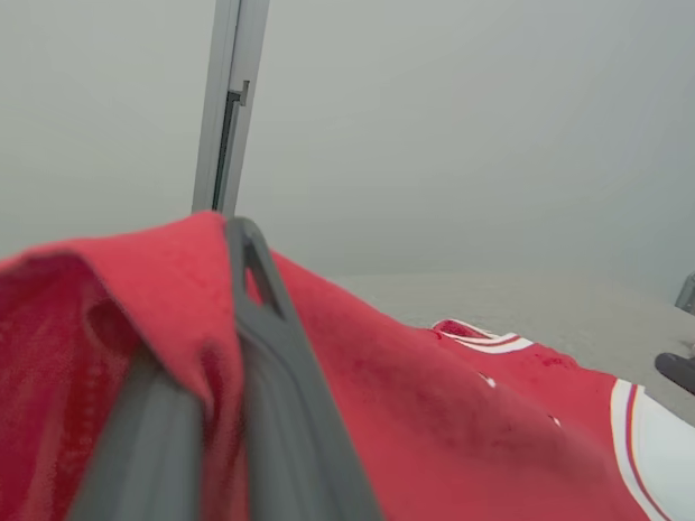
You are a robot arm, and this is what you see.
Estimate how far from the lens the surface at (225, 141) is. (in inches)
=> 28.9
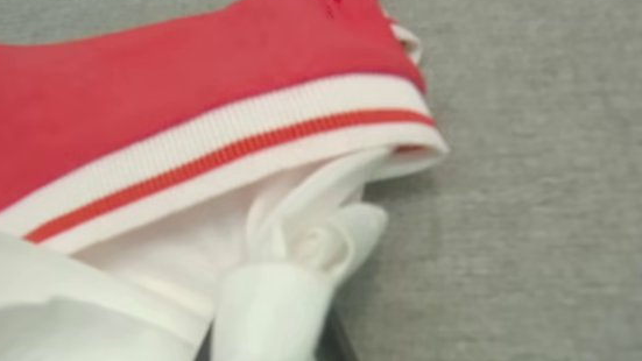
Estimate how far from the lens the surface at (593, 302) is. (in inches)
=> 3.6
